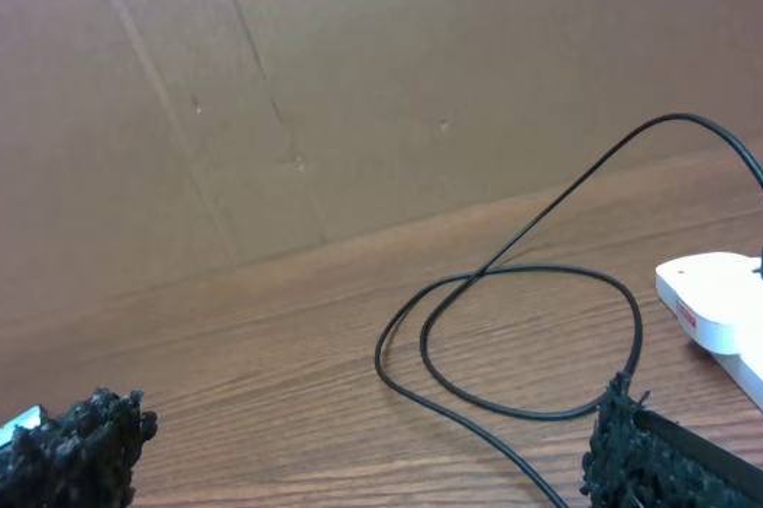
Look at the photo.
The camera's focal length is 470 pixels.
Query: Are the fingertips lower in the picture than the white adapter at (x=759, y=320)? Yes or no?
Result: yes
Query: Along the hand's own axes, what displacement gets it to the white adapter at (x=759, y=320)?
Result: 0.216 metres right, 0.074 metres down and 0.149 metres forward
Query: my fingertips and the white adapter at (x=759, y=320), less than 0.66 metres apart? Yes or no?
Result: yes
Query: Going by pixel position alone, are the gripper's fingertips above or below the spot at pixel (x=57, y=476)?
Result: above
